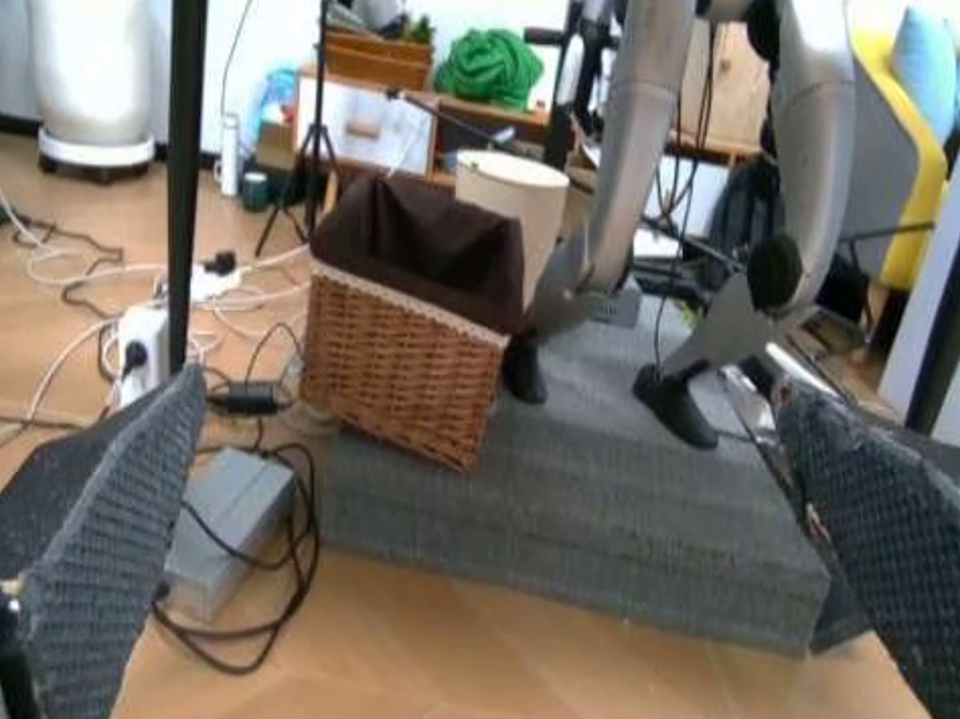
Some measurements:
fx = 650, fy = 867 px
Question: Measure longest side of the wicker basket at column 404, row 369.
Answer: Approx. 288 mm.

